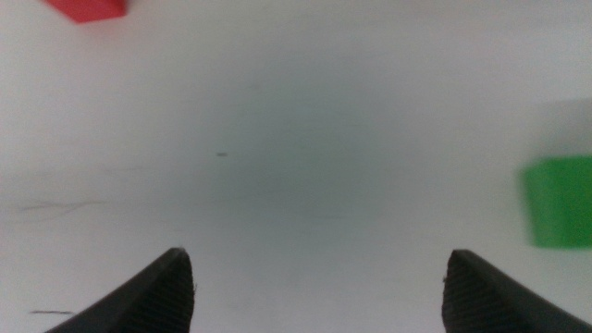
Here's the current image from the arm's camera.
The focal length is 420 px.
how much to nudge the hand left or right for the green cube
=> Close to 5.3 inches right.
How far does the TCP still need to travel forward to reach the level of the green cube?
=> The green cube: 4.1 inches.
